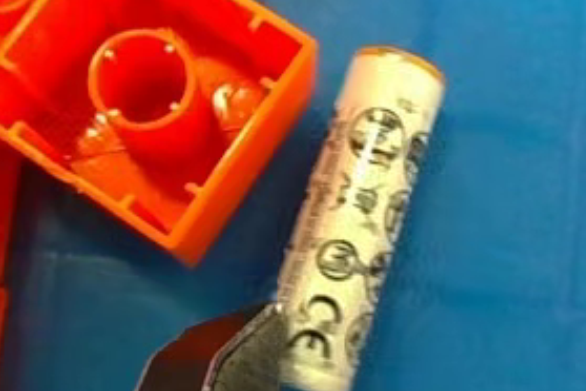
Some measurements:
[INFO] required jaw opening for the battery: 1.4 centimetres
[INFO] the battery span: 4.9 centimetres
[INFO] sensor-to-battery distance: 11.3 centimetres
